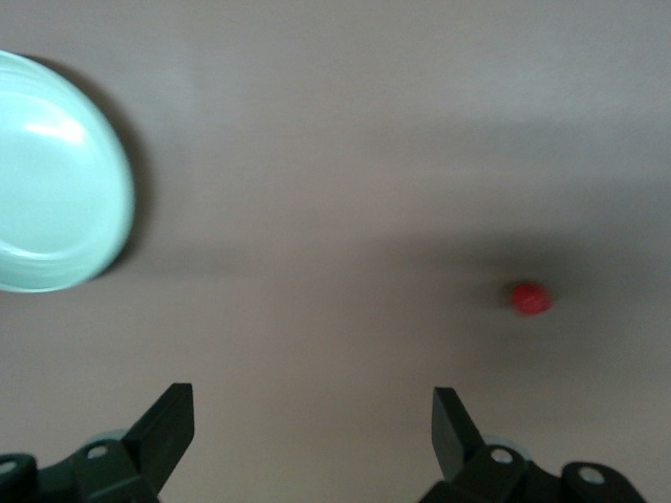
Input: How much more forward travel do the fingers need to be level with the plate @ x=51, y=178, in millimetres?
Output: 194 millimetres
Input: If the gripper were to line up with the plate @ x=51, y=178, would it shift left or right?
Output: Left
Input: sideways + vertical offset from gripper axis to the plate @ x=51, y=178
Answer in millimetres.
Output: Left by 238 millimetres; up by 113 millimetres
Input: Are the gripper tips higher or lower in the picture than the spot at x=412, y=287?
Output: Lower
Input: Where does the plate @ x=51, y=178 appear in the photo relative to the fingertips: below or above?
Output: Above
